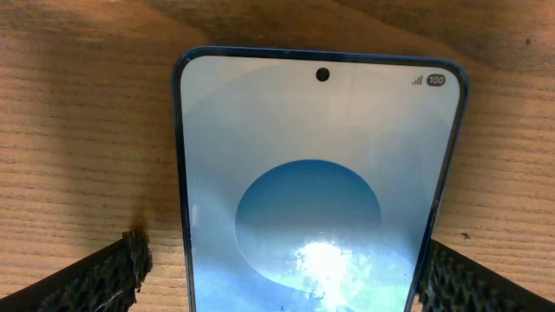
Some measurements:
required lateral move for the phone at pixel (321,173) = right
